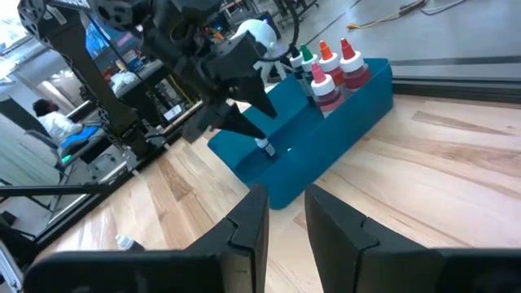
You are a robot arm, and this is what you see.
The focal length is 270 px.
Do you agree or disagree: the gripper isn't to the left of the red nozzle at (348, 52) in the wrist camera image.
disagree
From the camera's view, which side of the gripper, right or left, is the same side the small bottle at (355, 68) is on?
right
